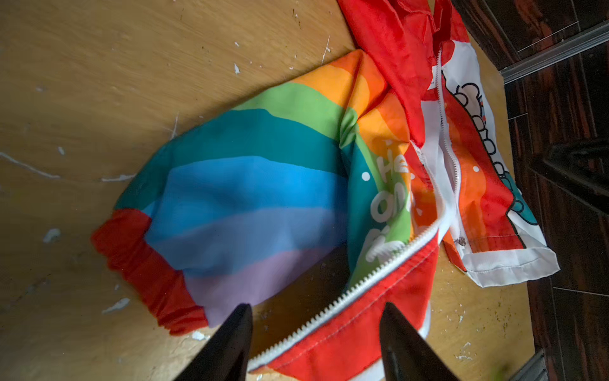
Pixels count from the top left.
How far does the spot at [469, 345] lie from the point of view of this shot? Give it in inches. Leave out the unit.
13.2

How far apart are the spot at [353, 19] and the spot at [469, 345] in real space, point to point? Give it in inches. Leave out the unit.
18.3

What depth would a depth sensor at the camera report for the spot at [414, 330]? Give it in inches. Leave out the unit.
2.7

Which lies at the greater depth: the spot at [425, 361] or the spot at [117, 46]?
spot at [117, 46]

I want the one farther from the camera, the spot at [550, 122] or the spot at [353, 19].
spot at [550, 122]

